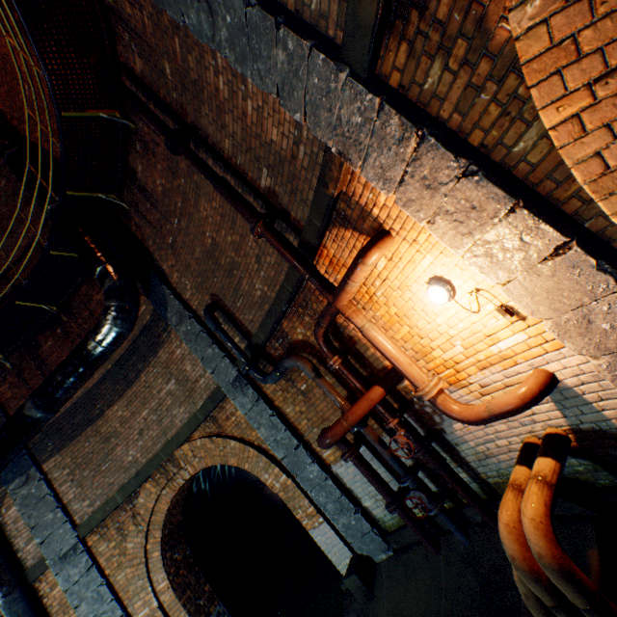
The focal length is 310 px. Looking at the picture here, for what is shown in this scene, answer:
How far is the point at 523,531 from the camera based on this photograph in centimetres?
270

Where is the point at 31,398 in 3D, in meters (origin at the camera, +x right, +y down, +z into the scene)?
(-5.66, 1.84, 6.30)

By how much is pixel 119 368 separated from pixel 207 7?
7.61 meters

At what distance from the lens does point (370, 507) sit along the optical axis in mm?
5633

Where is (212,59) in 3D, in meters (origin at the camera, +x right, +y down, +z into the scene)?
(-1.15, -2.98, 3.69)

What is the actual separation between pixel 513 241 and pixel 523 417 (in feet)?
7.27

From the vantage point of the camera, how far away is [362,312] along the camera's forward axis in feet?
14.0

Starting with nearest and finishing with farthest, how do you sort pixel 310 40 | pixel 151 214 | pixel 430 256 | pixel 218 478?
pixel 310 40, pixel 430 256, pixel 151 214, pixel 218 478

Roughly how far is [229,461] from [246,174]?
5964mm

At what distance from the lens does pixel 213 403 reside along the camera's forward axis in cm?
685

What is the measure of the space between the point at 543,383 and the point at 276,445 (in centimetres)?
485

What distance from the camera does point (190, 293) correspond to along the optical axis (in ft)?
22.3

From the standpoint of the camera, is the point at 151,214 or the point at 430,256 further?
the point at 151,214

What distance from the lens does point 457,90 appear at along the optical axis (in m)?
1.97

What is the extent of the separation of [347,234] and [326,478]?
15.0ft

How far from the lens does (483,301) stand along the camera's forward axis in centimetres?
289

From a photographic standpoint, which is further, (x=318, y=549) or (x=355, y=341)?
(x=318, y=549)

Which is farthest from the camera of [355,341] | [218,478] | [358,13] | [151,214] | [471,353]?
[218,478]

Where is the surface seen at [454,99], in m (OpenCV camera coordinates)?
(0.96, -1.37, 2.02)

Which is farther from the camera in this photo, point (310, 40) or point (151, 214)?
point (151, 214)

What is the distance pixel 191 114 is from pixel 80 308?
633 centimetres

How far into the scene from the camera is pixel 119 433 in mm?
7590

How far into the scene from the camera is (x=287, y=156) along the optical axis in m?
3.71
